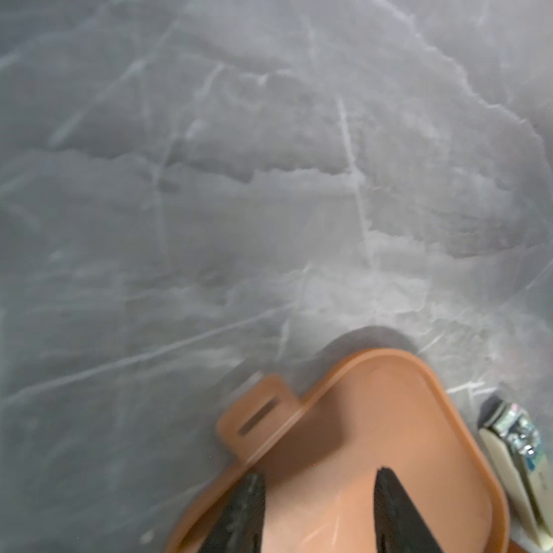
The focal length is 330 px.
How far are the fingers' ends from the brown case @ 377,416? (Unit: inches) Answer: 1.1 inches.
